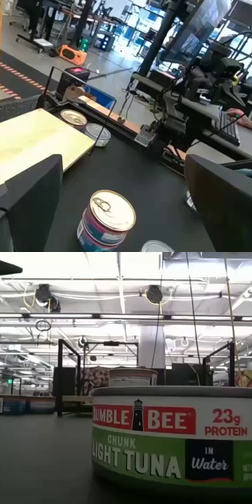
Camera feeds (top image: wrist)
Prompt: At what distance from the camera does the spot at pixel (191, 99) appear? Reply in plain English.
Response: The camera's distance to the spot at pixel (191, 99) comes out to 64.3 cm.

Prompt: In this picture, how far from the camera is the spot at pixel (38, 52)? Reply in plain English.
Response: From where the picture was taken, the spot at pixel (38, 52) is about 399.1 cm away.

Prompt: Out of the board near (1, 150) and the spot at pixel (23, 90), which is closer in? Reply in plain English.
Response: Between the spot at pixel (23, 90) and the board near (1, 150), the nearer to the camera turns out to be the board near (1, 150).

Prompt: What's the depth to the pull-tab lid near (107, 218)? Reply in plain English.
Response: The distance between the lens and the pull-tab lid near (107, 218) is 37.0 cm.

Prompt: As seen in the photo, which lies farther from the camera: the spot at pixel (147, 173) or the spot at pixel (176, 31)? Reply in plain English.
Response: Of the spot at pixel (147, 173) and the spot at pixel (176, 31), the one farther from the camera is the spot at pixel (176, 31).

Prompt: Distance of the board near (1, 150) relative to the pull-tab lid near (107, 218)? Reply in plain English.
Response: The distance separating the pull-tab lid near (107, 218) and the board near (1, 150) is roughly 25.3 cm.

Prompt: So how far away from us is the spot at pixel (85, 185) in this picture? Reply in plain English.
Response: As far as I can tell, the spot at pixel (85, 185) is 53.2 cm from the camera.

